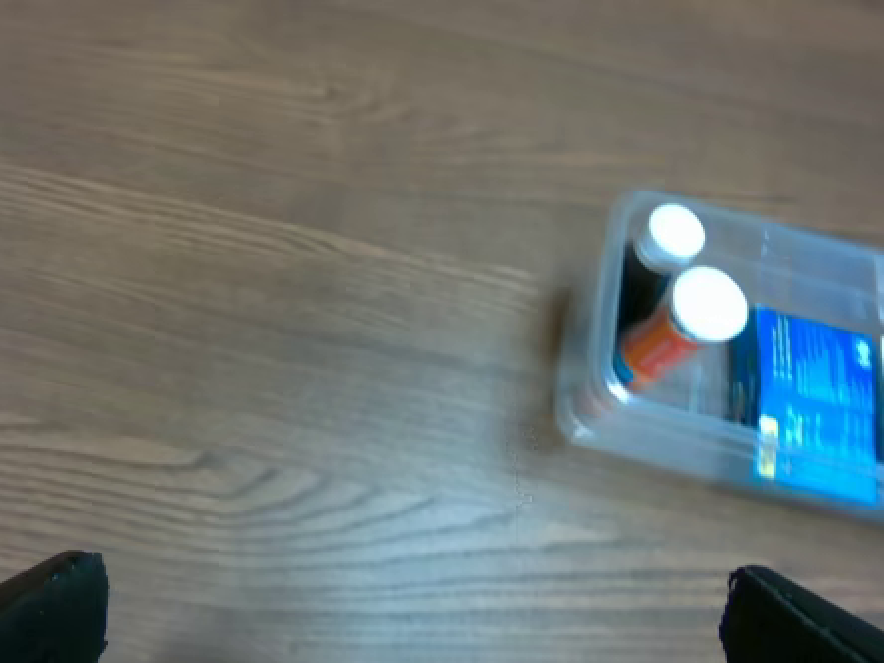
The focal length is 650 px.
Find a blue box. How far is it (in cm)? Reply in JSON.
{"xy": [801, 387], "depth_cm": 40.1}
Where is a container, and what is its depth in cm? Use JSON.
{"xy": [805, 275], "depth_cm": 38.9}
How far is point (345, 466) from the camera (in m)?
0.38
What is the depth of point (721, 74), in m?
0.54
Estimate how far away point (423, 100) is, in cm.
48.7
